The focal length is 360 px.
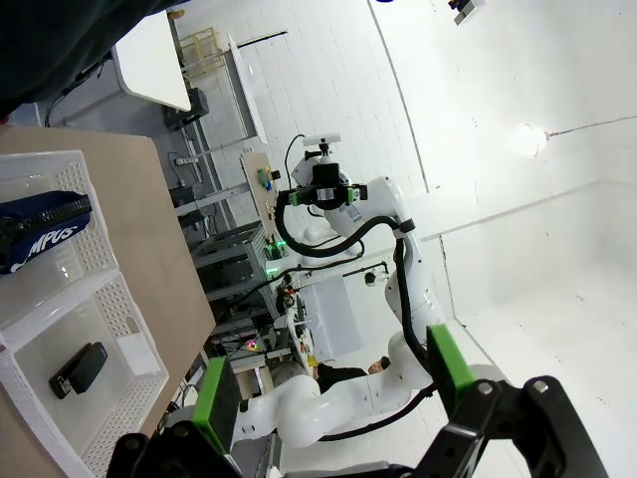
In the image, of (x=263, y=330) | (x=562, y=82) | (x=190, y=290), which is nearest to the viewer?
(x=190, y=290)

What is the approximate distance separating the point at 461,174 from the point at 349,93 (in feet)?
4.920

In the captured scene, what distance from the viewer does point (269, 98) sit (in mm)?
3644

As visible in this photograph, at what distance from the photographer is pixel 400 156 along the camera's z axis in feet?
12.124

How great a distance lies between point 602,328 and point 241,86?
13.622 feet

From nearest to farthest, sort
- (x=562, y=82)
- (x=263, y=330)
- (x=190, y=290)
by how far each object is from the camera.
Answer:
(x=190, y=290)
(x=263, y=330)
(x=562, y=82)

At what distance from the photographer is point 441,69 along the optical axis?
11.271 ft

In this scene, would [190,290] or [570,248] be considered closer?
[190,290]

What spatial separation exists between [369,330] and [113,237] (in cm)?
357.5

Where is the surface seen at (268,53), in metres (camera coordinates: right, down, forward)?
(-0.476, -2.099, 3.522)

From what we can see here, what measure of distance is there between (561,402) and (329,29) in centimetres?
412.4

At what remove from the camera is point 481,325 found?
12.287ft

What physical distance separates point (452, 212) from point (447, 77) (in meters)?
1.510

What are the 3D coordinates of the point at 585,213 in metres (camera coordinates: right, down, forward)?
(3.500, -0.424, 3.675)

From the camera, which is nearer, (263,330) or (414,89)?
(263,330)

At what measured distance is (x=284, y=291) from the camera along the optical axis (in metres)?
2.463

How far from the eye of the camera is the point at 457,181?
3712mm

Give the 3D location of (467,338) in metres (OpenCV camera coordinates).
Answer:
(1.692, 0.994, 3.609)

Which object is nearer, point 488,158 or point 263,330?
point 263,330

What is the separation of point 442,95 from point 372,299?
2.361 m

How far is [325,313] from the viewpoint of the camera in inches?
92.20

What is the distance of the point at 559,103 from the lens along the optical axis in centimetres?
336.6

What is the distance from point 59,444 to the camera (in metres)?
0.305
